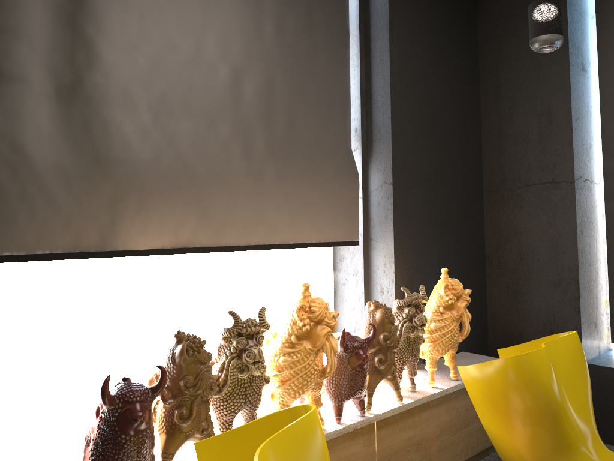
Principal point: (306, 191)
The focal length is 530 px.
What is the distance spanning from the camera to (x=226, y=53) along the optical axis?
285cm

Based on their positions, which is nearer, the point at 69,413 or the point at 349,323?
the point at 69,413

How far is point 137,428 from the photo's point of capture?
169 cm

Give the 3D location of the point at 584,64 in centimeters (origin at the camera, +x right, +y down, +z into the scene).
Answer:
(202, -92, 385)

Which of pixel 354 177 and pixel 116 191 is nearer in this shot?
pixel 116 191

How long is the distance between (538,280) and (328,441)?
7.07ft

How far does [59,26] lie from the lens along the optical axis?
229 cm

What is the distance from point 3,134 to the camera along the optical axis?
6.91 ft

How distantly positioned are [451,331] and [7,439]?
218 centimetres

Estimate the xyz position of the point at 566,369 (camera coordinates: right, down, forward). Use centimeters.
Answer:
(123, 84, 251)

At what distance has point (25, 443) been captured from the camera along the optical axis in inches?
85.2

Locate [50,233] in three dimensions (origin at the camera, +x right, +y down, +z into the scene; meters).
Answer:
(-1.07, 0.17, 2.21)

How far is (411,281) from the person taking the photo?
3455 millimetres

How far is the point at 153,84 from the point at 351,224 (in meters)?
1.53

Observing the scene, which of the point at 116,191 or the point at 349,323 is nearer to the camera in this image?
the point at 116,191

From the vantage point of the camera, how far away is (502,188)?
4.00 m

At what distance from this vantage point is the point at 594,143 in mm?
3889

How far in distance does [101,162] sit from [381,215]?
1.79 metres

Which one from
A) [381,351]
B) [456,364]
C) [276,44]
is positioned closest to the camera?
[381,351]

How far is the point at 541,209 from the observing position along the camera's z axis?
3.78m

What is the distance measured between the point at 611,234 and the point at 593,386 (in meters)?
1.07

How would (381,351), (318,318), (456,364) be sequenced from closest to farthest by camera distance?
(318,318) < (381,351) < (456,364)

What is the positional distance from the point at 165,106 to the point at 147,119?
5.0 inches
